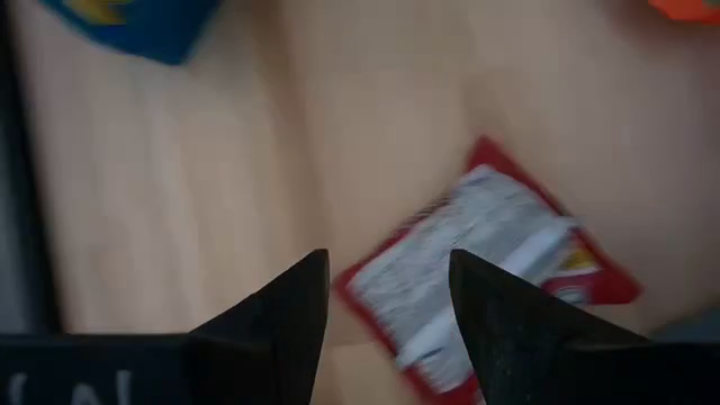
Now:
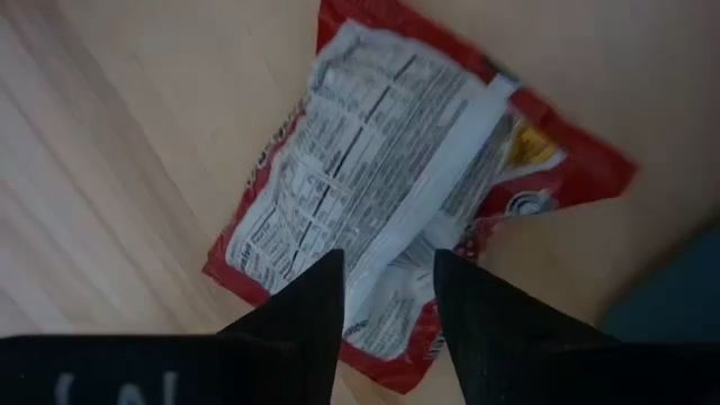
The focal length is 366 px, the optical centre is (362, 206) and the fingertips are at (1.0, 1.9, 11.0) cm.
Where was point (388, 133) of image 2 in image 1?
[497, 227]
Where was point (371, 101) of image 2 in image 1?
[490, 208]
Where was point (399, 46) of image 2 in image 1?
[510, 184]
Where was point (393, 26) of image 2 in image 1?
[508, 173]
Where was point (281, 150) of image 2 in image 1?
[423, 220]
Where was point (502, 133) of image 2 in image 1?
[562, 245]
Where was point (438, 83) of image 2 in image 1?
[529, 209]
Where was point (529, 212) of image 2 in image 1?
[571, 299]
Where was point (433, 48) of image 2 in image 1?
[529, 191]
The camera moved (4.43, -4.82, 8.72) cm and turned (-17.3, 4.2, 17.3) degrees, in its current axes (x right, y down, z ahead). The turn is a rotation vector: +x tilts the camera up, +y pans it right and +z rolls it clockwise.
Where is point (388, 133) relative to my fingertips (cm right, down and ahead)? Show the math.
In image 1: (497, 227)
Lens distortion: small
With the camera's turn undone = (497, 227) rotated by (17.3, -4.2, -17.3) degrees = (456, 78)
Parallax in x = 456 − 388 = 68 px
Pixels from centre = 456 − 362 = 94 px
Depth = (focal length × move right − pixels from centre × move ahead) ÷ parallax = (366 × 4.43 − 94 × 8.72) ÷ 68 = (1621.38 − 819.68) ÷ 68 = 801.7 ÷ 68 = 11.8 cm
Right of the camera = (x − centre x) × depth ÷ focal length = (388 − 362) × 11.8 ÷ 366 = 0.8 cm
Down from the camera = (y − centre y) × depth ÷ focal length = (133 − 206) × 11.8 ÷ 366 = -2.4 cm
Offset = (right, down, depth) − fingertips = (0.8, -2.4, 11.8) − (1.0, 1.9, 11.0) = (-0.2, -4.3, 0.8) cm
Between the fingers? no
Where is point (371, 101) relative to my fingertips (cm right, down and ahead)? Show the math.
In image 1: (490, 208)
Lens distortion: small
With the camera's turn undone = (490, 208) rotated by (17.3, -4.2, -17.3) degrees = (445, 61)
Parallax in x = 445 − 371 = 74 px
Pixels from centre = 445 − 362 = 83 px
Depth = (focal length × move right − pixels from centre × move ahead) ÷ parallax = (366 × 4.43 − 83 × 8.72) ÷ 74 = (1621.38 − 723.76) ÷ 74 = 897.62 ÷ 74 = 12.1 cm
Right of the camera = (x − centre x) × depth ÷ focal length = (371 − 362) × 12.1 ÷ 366 = 0.3 cm
Down from the camera = (y − centre y) × depth ÷ focal length = (101 − 206) × 12.1 ÷ 366 = -3.5 cm
Offset = (right, down, depth) − fingertips = (0.3, -3.5, 12.1) − (1.0, 1.9, 11.0) = (-0.7, -5.4, 1.1) cm
Between the fingers? no
